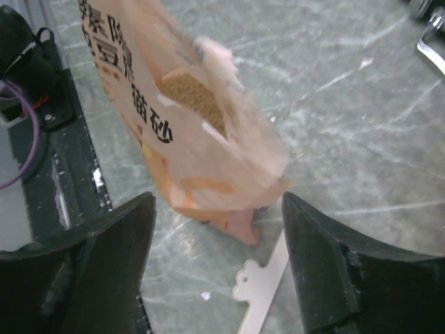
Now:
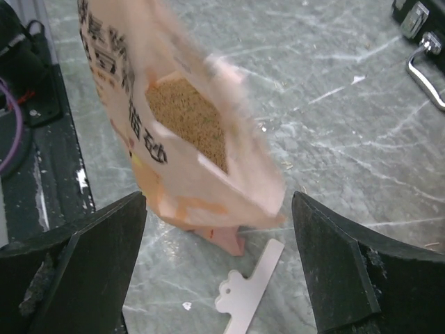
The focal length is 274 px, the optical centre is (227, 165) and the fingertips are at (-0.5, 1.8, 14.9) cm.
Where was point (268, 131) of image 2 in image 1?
[276, 122]
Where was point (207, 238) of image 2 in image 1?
[222, 229]
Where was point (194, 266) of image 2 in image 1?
[210, 258]
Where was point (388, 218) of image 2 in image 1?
[402, 201]
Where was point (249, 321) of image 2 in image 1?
[267, 308]
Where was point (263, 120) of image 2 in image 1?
[270, 110]
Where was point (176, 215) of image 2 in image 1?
[185, 200]
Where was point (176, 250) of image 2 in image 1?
[192, 242]
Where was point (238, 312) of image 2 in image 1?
[255, 299]
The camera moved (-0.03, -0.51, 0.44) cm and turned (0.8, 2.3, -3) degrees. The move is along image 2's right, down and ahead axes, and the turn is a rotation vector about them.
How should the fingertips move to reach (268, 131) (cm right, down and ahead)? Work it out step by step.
In image 1: (276, 122)
Lens distortion: small
Without the rotation = (276, 122) rotated by (-0.8, -2.3, 3) degrees = (267, 128)
Parallax in y = 128 - 131 = -3 px, too small to triangulate
Estimated depth ≈ 38.4 cm
Right of the camera = (x - centre x) · depth / focal length = (268 - 227) · 38.4 / 274 = 5.7 cm
Down from the camera = (y - centre y) · depth / focal length = (131 - 165) · 38.4 / 274 = -4.8 cm
From the fingertips = (right, down, depth) - fingertips = (5.7, -4.8, 38.4) - (-0.5, 1.8, 14.9) = (6.2, -6.6, 23.5) cm
Between the fingers? no
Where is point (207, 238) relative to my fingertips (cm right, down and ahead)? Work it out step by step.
In image 1: (222, 229)
Lens distortion: small
Without the rotation = (222, 229) rotated by (-0.8, -2.3, 3) degrees = (207, 233)
Parallax in y = 233 - 238 = -5 px, too small to triangulate
Estimated depth ≈ 33.5 cm
Right of the camera = (x - centre x) · depth / focal length = (207 - 227) · 33.5 / 274 = -2.4 cm
Down from the camera = (y - centre y) · depth / focal length = (238 - 165) · 33.5 / 274 = 8.9 cm
From the fingertips = (right, down, depth) - fingertips = (-2.4, 8.9, 33.5) - (-0.5, 1.8, 14.9) = (-1.9, 7.1, 18.6) cm
Between the fingers? no
